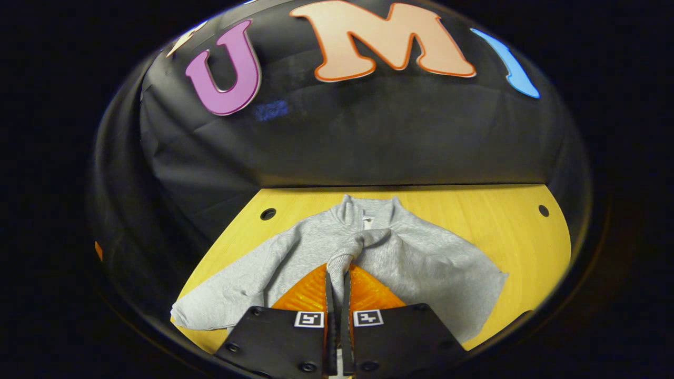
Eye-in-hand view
Say how far the yellow table at column 474, row 215 is from the point at column 226, row 278. Give it in centimetres.
about 63.1 centimeters
If I'm looking through this camera, how far away is the yellow table at column 474, row 215? Give it in centimetres.
about 32.0 centimeters
The point at column 379, row 297 and the point at column 226, row 278: which of them is farther from the lens?
the point at column 226, row 278
Quick one: depth of the point at column 423, row 202? Give it in centimetres.
about 40.8 centimeters
